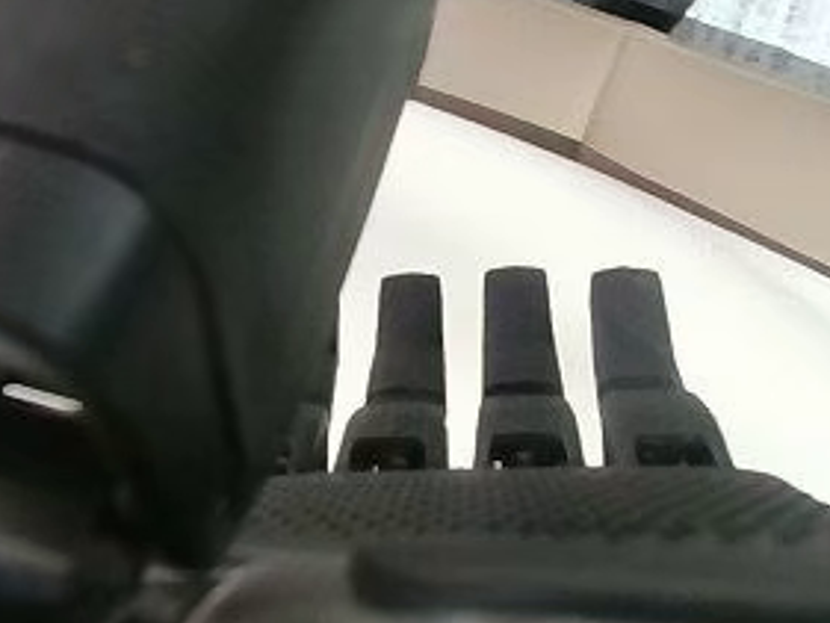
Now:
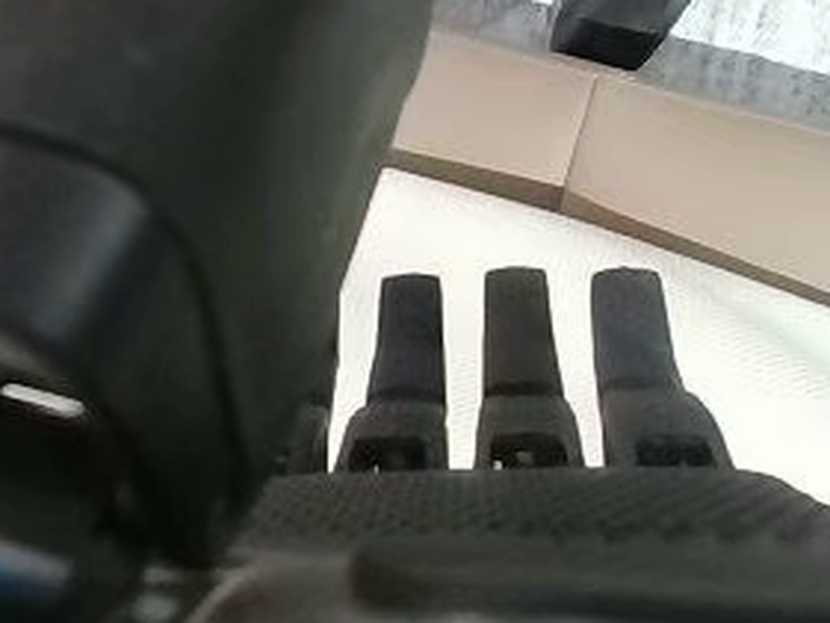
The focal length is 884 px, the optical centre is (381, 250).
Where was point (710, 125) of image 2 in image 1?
[741, 90]
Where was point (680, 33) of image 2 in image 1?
[705, 18]
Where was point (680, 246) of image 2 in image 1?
[700, 212]
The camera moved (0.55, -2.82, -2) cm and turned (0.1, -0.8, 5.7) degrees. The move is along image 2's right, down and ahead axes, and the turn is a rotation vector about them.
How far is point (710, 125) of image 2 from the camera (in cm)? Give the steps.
Match in image 1: (741, 90)
Lens distortion: small
With the camera's turn undone = (741, 90) rotated by (-0.1, 0.8, -5.7) degrees = (738, 55)
Parallax in y = 55 − 125 = -70 px
Pixels from centre = 55 − 250 = -195 px
Depth = (focal length × move down − pixels from centre × move ahead) / parallax = (884 × (-2.82) − (-195) × (-2)) / (-70) = (-2492.88 − 390) / (-70) = -2882.88 / (-70) = 41.2 cm
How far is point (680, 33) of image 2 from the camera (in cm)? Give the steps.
Match in image 1: (705, 18)
Lens distortion: small
With the camera's turn undone = (705, 18) rotated by (-0.1, 0.8, -5.7) degrees = (694, -13)
Parallax in y = -13 − 33 = -46 px
Pixels from centre = -13 − 250 = -263 px
Depth = (focal length × move down − pixels from centre × move ahead) / parallax = (884 × (-2.82) − (-263) × (-2)) / (-46) = (-2492.88 − 526) / (-46) = -3018.88 / (-46) = 65.6 cm
